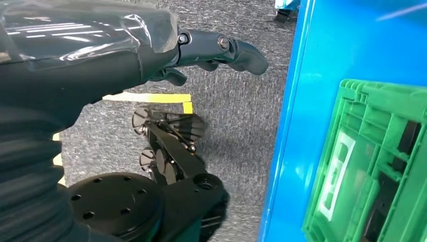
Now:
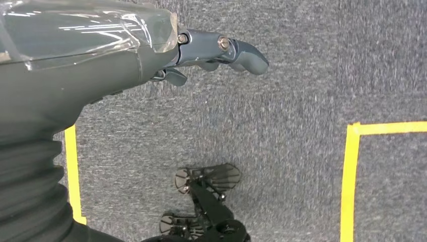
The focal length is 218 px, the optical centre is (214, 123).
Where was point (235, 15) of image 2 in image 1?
out of view
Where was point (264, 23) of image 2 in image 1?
out of view
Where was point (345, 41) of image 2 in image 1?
out of view
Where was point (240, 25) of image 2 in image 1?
out of view
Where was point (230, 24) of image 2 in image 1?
out of view
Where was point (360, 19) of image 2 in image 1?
out of view
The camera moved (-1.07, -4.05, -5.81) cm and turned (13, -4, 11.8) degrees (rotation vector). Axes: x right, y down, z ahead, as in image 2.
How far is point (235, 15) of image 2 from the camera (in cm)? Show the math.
In image 1: out of view, so can't triangulate
Depth by eye ≈ 50.5 cm
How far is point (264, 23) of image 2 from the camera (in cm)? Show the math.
In image 1: out of view, so can't triangulate
Depth by eye ≈ 50.6 cm
